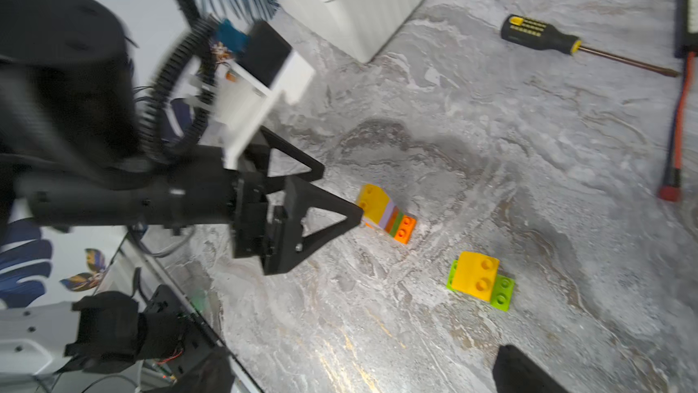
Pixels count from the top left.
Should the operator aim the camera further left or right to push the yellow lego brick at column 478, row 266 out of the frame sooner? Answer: left
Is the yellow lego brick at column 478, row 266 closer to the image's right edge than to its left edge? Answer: yes
